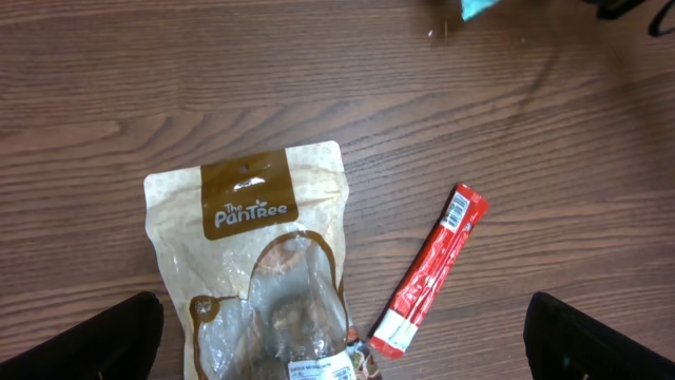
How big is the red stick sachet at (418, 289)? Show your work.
Actual size: about 15.7 cm
Edges: (382, 353), (474, 192)
Size in the image = sqrt((474 - 382)^2 + (353 - 192)^2) = 185 px
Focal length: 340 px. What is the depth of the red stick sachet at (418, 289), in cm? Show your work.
Depth = focal length * actual size / size in the image = 340 * 15.7 / 185 = 28.9 cm
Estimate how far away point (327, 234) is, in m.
0.27
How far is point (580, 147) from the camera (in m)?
0.33
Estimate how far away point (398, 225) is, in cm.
29.9
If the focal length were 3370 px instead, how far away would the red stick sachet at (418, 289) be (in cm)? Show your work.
Depth = focal length * actual size / size in the image = 3370 * 15.7 / 185 = 286.0 cm
